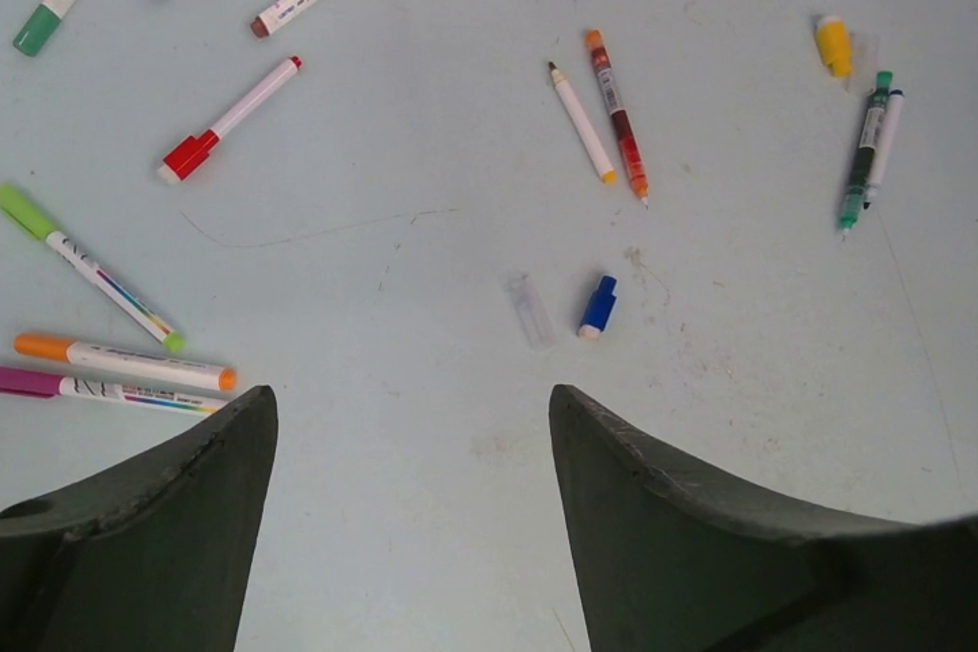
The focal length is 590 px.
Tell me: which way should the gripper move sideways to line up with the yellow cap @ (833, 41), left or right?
right
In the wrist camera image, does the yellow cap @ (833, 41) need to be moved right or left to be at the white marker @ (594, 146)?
left
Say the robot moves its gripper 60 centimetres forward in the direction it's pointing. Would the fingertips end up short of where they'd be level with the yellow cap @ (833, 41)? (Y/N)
N
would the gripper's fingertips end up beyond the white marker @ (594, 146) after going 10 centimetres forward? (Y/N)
N
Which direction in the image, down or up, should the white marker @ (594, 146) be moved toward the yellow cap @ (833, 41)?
up
